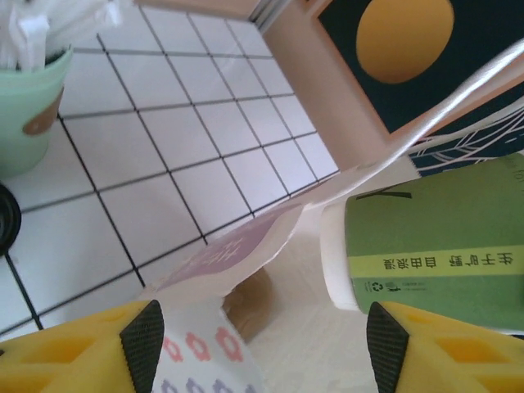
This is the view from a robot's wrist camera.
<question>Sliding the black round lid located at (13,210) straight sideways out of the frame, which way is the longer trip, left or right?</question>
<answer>right</answer>
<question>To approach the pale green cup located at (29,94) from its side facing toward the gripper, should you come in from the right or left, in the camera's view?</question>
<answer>right</answer>
